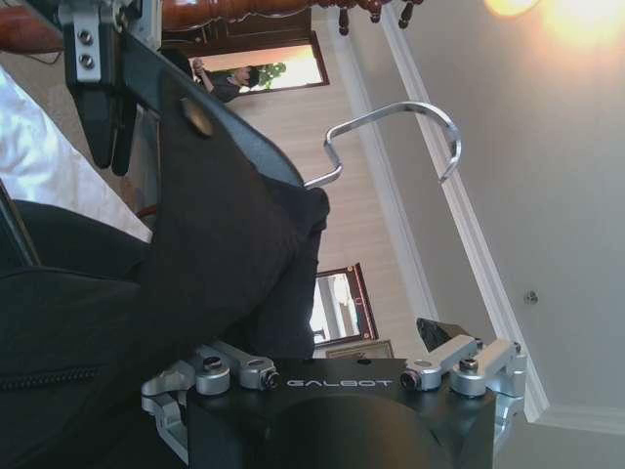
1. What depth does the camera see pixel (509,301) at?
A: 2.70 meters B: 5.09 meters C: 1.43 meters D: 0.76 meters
A
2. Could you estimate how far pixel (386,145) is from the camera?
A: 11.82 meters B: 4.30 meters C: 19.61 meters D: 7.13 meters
B
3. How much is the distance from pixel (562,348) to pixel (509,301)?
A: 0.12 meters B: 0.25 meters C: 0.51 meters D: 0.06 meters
C
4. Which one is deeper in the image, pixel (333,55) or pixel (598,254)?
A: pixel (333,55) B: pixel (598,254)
A
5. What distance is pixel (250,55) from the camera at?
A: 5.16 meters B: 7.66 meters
A
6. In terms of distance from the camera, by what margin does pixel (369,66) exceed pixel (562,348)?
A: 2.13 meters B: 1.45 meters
A
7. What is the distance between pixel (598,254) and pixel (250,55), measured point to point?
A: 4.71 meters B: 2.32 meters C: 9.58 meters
A
